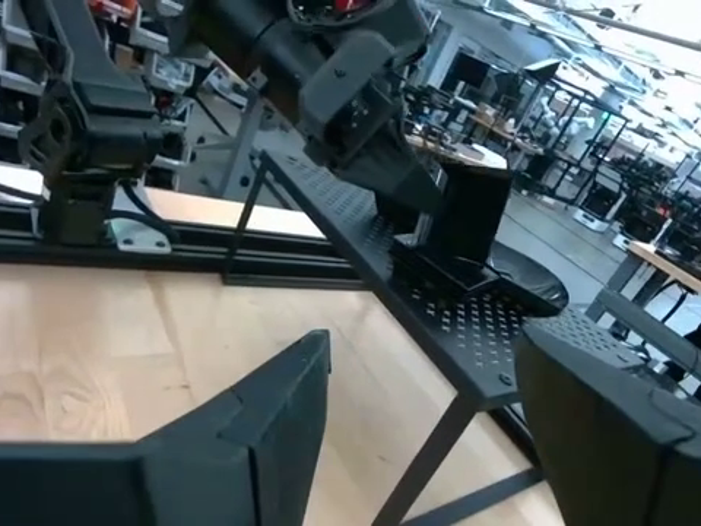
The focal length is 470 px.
From where the picture was taken, pixel (314, 199) is about 15.5 inches away.
Out of the small square black plate at (469, 206) and pixel (98, 62), the one further from the camera is pixel (98, 62).
Looking at pixel (636, 290) and pixel (79, 21), the camera sits closer to pixel (79, 21).
Comparing pixel (343, 411) with pixel (199, 140), the nearer to the camera is pixel (343, 411).
The camera sees pixel (168, 360) at a depth of 15.4 inches.
